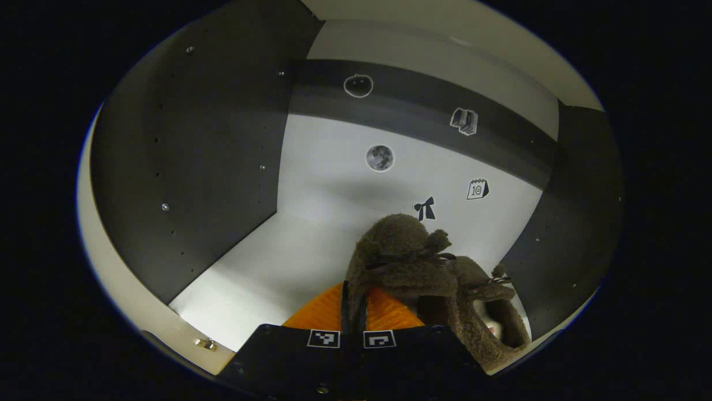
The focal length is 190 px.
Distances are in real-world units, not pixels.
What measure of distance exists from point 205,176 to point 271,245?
0.161m

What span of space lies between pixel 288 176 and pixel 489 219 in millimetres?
372

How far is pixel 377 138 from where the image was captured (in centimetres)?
24.7

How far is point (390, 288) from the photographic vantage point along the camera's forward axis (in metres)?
0.124

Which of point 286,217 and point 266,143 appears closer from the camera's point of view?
point 266,143

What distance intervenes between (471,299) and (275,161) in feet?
1.134

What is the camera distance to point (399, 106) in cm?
22.0

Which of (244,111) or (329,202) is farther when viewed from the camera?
(329,202)

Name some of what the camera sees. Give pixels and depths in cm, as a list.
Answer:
- bow (426,208): 28.4 cm

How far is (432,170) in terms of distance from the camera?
0.835ft

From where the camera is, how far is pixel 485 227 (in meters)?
0.279

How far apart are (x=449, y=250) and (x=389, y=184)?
19.2 cm

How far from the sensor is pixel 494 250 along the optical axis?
29.8 cm

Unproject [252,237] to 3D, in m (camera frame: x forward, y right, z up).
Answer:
(0.261, -0.169, -0.068)

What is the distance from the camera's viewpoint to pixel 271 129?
23.5 centimetres

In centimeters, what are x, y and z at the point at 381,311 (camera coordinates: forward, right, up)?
(9.6, 1.6, -7.9)

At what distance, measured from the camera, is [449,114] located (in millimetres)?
210

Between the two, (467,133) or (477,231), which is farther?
(477,231)
